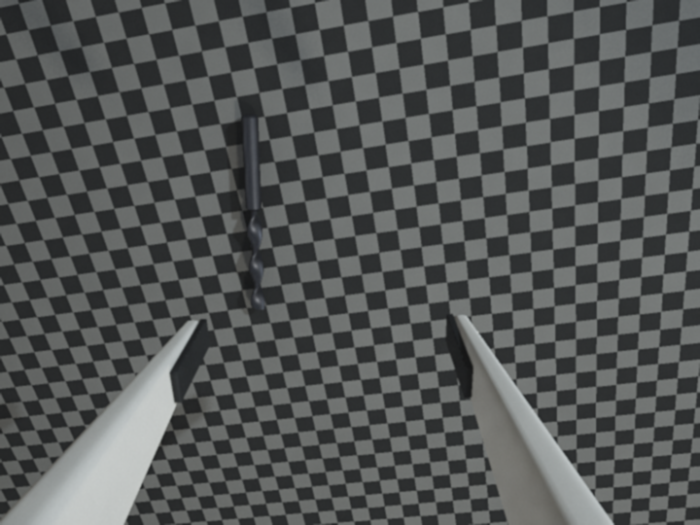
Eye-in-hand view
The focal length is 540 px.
Question: I'd like the distance from the camera to the spot at (610,144). (Unit: centimeters) Answer in a sentence.
Answer: Seen from the camera, the spot at (610,144) lies at a depth of 21.7 centimeters.

Question: How much is the distance from the spot at (332,260) to the spot at (351,212)? (Unit: centimeters) Answer in a sentence.
Answer: The distance of the spot at (332,260) from the spot at (351,212) is about 2.4 centimeters.

Question: The spot at (610,144) is how far from the spot at (139,319)? (Unit: centimeters) Answer in a sentence.
Answer: The spot at (139,319) and the spot at (610,144) sit about 22.3 centimeters from each other.

Question: How far does the spot at (351,212) lie from the point of view of this shot? (Unit: centimeters) Answer in a sentence.
Answer: Along the camera's viewing axis, the spot at (351,212) is 23.3 centimeters out.

Question: Depth of the spot at (680,266) from the viewer? (Unit: centimeters) Answer in a sentence.
Answer: The depth of the spot at (680,266) is 23.5 centimeters.

Question: Tell me how far into the scene the spot at (348,70) sits, measured from the camera. (Unit: centimeters) Answer in a sentence.
Answer: By my estimate, the spot at (348,70) is 21.1 centimeters from the camera.

Question: I'm checking: the spot at (332,260) further than 60 centimeters from the camera? Write 1 for yes and 0 for no.
Answer: 0

